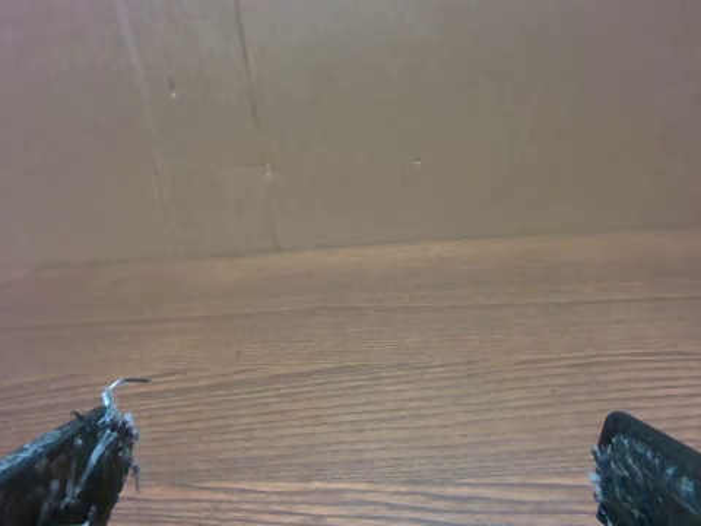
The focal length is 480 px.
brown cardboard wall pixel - (462, 117)
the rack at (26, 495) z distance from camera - Not in the image
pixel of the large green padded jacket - No large green padded jacket in this image
